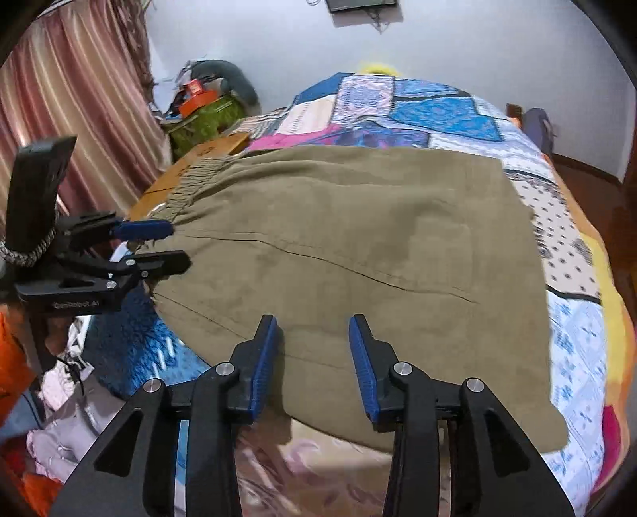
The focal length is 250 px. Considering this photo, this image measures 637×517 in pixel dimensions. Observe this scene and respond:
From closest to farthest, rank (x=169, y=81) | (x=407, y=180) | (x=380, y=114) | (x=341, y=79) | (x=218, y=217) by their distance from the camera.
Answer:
(x=218, y=217)
(x=407, y=180)
(x=380, y=114)
(x=341, y=79)
(x=169, y=81)

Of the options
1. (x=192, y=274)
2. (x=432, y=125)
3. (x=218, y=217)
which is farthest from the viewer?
(x=432, y=125)

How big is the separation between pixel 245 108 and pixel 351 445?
2022mm

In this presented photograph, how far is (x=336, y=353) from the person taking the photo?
11.4 cm

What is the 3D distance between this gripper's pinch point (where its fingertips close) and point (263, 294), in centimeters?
3.6

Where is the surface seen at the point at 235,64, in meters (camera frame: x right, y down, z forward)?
(-0.551, -1.455, 1.283)

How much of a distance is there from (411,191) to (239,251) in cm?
14.9

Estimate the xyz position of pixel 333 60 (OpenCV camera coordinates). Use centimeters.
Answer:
(14.3, -128.1, 114.1)

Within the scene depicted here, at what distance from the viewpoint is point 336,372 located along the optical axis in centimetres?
10.6

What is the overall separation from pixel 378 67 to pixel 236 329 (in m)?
1.632

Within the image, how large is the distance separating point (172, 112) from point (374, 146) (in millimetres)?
1744

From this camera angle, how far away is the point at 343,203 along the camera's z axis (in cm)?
17.8

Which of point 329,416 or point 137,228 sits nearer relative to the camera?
point 329,416

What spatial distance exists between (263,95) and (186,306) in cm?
185.7

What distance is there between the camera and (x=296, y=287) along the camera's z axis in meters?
0.141

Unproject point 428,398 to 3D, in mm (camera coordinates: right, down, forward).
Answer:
(36, 41, 60)

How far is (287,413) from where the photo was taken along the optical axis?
0.320 feet

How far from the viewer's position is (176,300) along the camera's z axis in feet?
0.475

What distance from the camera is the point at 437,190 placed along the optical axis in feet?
0.687

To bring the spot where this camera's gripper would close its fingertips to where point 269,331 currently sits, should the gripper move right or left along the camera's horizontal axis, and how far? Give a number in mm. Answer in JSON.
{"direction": "left", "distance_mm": 19}

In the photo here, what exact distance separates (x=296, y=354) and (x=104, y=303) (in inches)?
4.62

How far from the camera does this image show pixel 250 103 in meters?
1.513

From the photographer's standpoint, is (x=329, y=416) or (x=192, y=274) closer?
(x=329, y=416)

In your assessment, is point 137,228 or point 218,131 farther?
point 218,131

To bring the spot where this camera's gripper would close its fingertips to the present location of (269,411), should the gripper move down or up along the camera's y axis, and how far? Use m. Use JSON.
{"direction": "down", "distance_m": 0.032}

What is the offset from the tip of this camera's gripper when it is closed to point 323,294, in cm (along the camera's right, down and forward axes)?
(0.6, -2.0, 0.7)

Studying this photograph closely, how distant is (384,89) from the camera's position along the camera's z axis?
58.1 centimetres
